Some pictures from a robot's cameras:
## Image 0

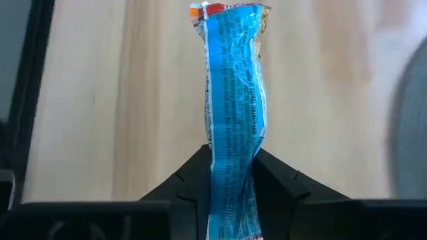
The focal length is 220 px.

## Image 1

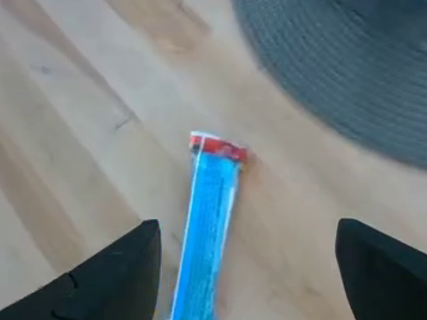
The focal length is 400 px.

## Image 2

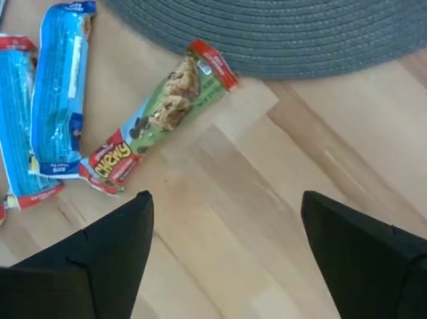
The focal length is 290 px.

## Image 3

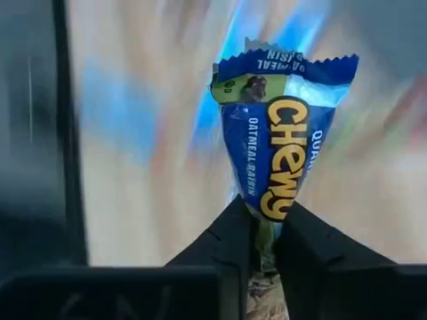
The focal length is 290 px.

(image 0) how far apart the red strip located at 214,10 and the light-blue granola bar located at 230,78 approx 33 mm
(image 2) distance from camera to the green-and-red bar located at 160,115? 187 mm from the camera.
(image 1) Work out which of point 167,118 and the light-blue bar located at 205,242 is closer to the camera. The light-blue bar located at 205,242 is nearer.
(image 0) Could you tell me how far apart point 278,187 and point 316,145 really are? approx 116 mm
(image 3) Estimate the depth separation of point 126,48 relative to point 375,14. Roughly 85 mm.
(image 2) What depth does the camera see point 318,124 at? Somewhere near 193 mm.
